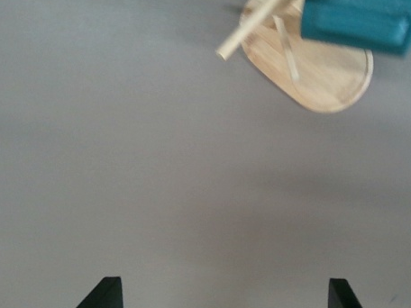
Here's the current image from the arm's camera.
Question: Say which of the cup @ 366,2 and the rack @ 320,78 is closer to the gripper's fingertips.
(A) the cup
(B) the rack
Answer: (A) the cup

